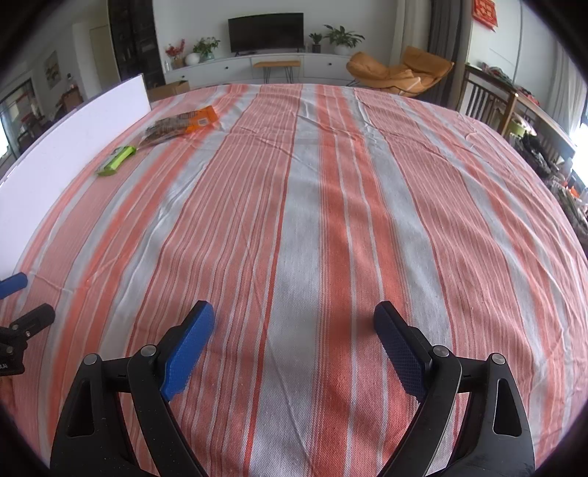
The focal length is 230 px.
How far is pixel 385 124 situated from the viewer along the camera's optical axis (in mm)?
280

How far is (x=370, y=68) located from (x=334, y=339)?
6.783 feet

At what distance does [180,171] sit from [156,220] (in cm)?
7.0

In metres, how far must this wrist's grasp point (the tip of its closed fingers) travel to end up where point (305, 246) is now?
0.041

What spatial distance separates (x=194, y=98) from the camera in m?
0.384

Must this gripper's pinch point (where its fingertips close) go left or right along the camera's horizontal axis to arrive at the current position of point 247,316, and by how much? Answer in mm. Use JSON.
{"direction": "left", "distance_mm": 25}

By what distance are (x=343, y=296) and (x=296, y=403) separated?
6.6 cm

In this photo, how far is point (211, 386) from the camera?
0.095 metres

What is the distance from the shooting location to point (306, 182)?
18.9cm

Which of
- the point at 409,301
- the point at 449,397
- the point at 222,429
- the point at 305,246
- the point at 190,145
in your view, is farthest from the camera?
the point at 190,145

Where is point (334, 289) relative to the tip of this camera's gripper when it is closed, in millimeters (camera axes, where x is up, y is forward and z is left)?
(10, 0, -24)

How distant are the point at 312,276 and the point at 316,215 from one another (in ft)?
0.166

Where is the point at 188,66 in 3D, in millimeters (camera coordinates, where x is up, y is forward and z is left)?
(2250, 1981, 1293)

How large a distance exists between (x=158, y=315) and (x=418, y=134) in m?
0.368

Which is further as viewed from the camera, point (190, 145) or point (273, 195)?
point (190, 145)

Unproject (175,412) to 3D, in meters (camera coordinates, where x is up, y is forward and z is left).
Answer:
(-0.089, 0.084, 0.061)

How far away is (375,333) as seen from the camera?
11.2 centimetres

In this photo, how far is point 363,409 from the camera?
0.087 meters

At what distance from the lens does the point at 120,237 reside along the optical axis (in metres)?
0.155

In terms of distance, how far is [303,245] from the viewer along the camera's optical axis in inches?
5.87

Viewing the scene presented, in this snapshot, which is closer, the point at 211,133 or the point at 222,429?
the point at 222,429

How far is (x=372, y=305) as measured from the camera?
123 mm

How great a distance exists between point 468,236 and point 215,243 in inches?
8.01

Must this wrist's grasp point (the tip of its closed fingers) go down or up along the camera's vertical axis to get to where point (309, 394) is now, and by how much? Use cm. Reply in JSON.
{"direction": "down", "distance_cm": 3.8}

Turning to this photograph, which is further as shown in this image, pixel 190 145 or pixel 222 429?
pixel 190 145

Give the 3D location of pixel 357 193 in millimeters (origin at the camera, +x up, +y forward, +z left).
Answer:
(43, 182, -56)

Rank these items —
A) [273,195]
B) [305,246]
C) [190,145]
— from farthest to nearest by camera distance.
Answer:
[190,145], [273,195], [305,246]
